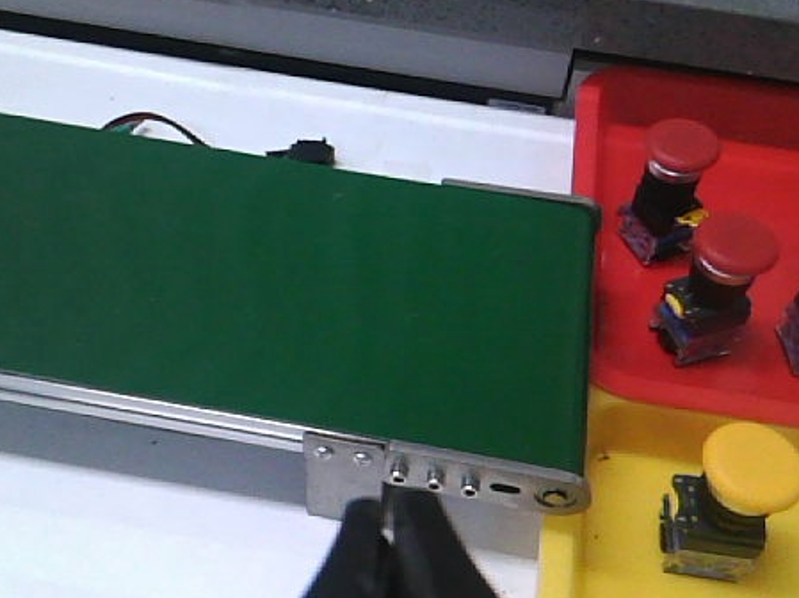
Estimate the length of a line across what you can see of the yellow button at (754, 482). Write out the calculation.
True span ≈ 3.6 cm
Edge pixels: (754, 424), (754, 515)
Span in pixels = 515 − 424 = 91 px
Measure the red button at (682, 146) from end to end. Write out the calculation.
True span ≈ 3.5 cm
Edge pixels: (646, 146), (719, 146)
Span in pixels = 719 − 646 = 73 px
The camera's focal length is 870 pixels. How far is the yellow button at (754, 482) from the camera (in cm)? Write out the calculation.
Depth = focal length × true span ÷ span in pixels = 870 × 3.6 ÷ 91 = 34.4 cm
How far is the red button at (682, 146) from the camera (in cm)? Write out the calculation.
Depth = focal length × true span ÷ span in pixels = 870 × 3.5 ÷ 73 = 41.7 cm
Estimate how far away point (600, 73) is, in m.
0.55
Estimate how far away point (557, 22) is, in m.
0.51
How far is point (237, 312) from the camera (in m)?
0.38
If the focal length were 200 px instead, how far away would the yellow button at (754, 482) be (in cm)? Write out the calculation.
Depth = focal length × true span ÷ span in pixels = 200 × 3.6 ÷ 91 = 7.9 cm
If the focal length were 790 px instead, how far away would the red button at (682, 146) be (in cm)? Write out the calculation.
Depth = focal length × true span ÷ span in pixels = 790 × 3.5 ÷ 73 = 37.9 cm
